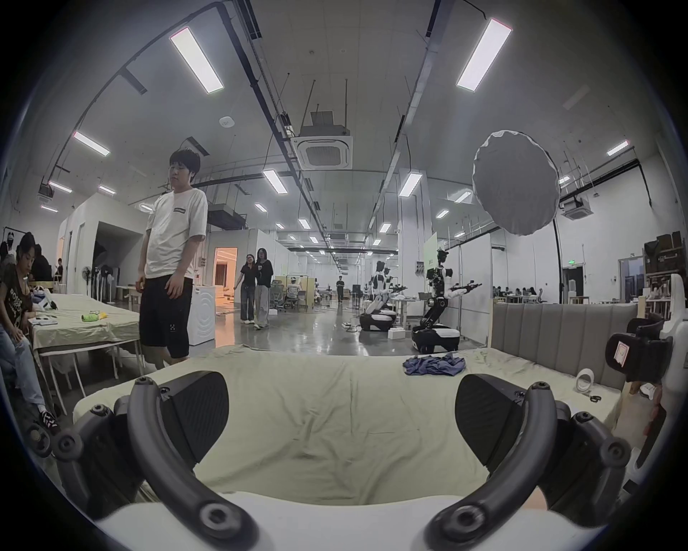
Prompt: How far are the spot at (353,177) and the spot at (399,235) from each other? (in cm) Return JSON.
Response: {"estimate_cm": 287}

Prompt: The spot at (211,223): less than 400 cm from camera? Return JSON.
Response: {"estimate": false}

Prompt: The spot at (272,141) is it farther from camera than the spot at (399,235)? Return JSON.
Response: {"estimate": false}

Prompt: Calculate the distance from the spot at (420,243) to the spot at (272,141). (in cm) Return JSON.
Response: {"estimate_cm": 573}

